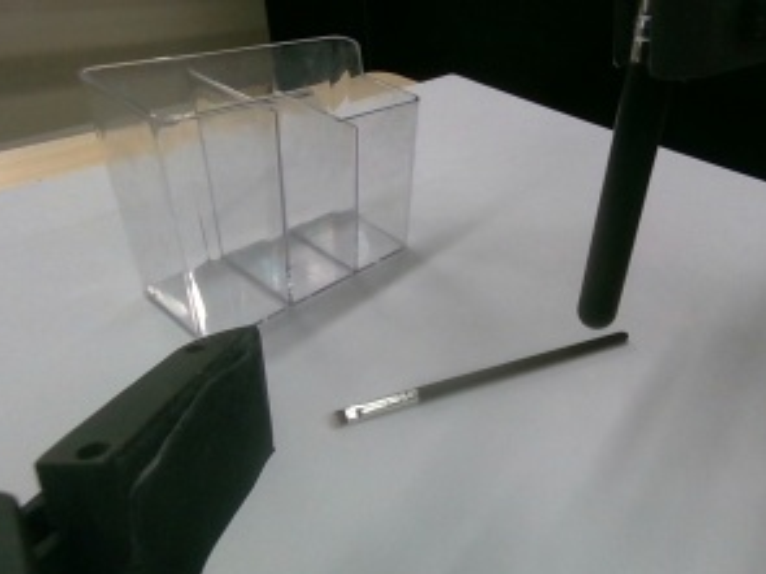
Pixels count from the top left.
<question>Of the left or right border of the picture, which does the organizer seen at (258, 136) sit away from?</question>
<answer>Right</answer>
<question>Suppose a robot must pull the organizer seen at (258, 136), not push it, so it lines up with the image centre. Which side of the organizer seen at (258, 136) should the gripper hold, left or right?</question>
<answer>Right</answer>
